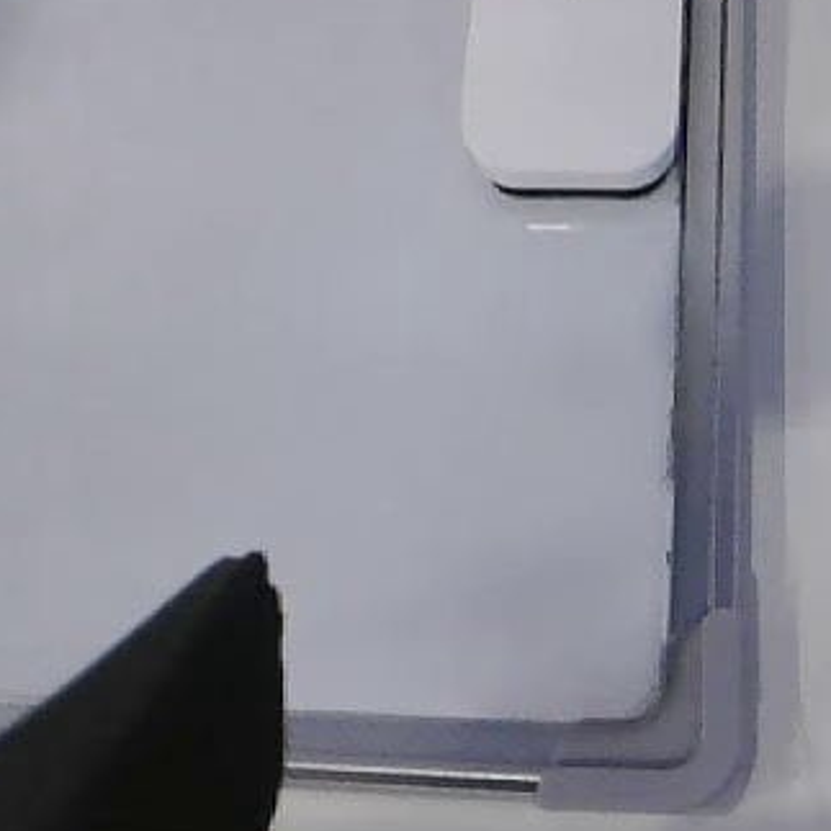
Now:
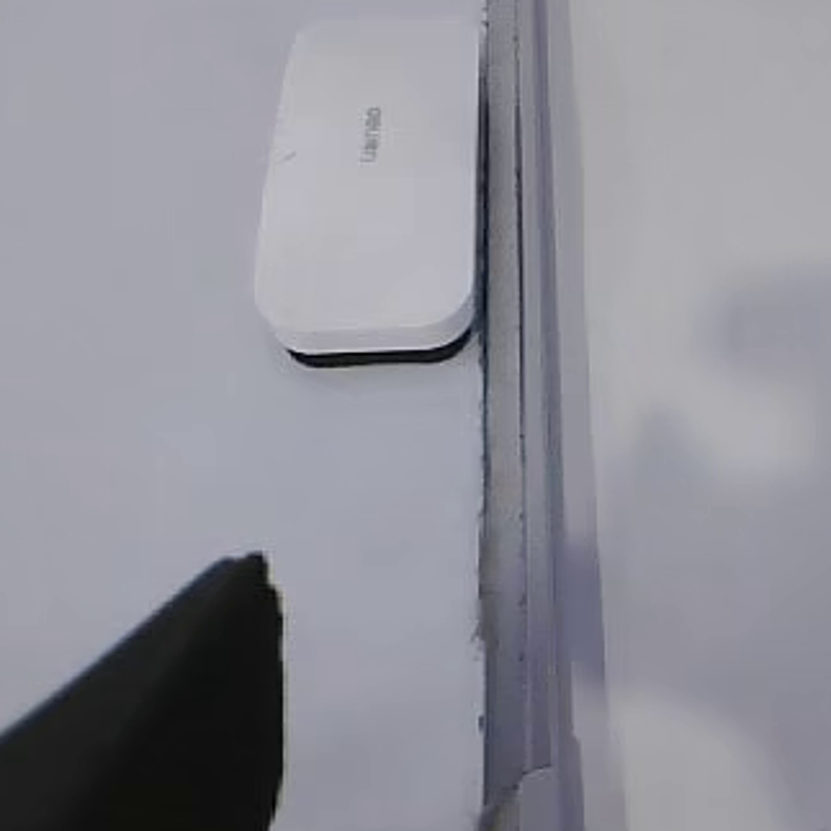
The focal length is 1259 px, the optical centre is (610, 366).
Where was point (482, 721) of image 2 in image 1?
[669, 557]
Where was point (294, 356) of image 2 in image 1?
[498, 187]
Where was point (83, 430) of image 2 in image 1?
[307, 252]
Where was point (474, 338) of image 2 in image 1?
[672, 175]
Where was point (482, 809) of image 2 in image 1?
[667, 637]
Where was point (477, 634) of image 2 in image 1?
[667, 474]
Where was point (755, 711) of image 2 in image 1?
out of view
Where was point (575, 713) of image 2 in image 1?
[754, 553]
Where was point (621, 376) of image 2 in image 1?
[816, 220]
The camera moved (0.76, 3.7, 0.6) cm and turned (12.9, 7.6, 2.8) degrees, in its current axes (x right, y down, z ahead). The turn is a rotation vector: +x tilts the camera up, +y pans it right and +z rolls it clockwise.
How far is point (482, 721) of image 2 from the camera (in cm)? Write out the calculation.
Same point in image 1: (669, 557)
Lens distortion: small
Without the rotation = (669, 557) rotated by (-12.9, -7.6, -2.8) degrees = (517, 864)
Shift in y = 864 - 721 = 143 px
Pixels from centre = 864 - 366 = 498 px
Depth = (focal length × move down - pixels from centre × move ahead) / shift = (1259 × 3.7 - 498 × 0.6) / 143 = (4658.3 - 298.8) / 143 = 4359.5 / 143 = 30.5 cm
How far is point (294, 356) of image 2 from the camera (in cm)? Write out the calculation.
Same point in image 1: (498, 187)
Lens distortion: small
Without the rotation = (498, 187) rotated by (-12.9, -7.6, -2.8) degrees = (325, 481)
Shift in y = 481 - 356 = 125 px
Pixels from centre = 481 - 366 = 115 px
Depth = (focal length × move down - pixels from centre × move ahead) / shift = (1259 × 3.7 - 115 × 0.6) / 125 = (4658.3 - 69) / 125 = 4589.3 / 125 = 36.7 cm
